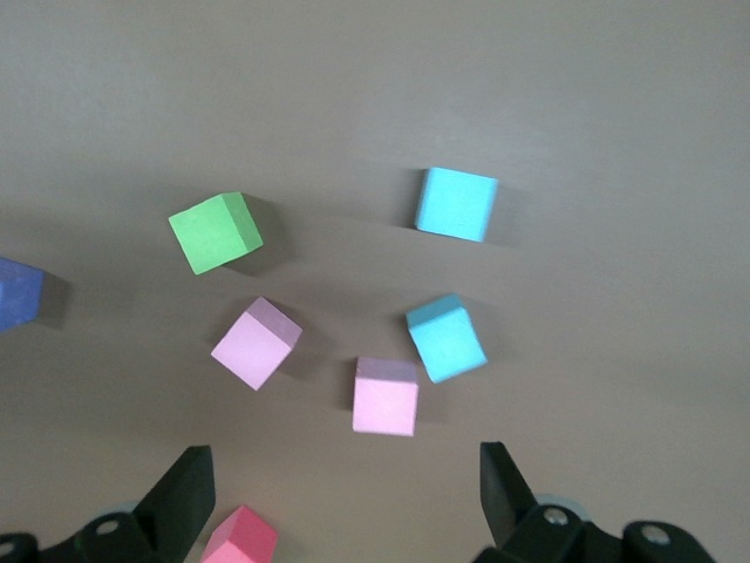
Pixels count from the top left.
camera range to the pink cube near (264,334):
44.7 centimeters
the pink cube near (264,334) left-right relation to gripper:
left
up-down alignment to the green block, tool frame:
7.7 centimeters up
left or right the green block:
left
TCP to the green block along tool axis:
27.5 centimeters
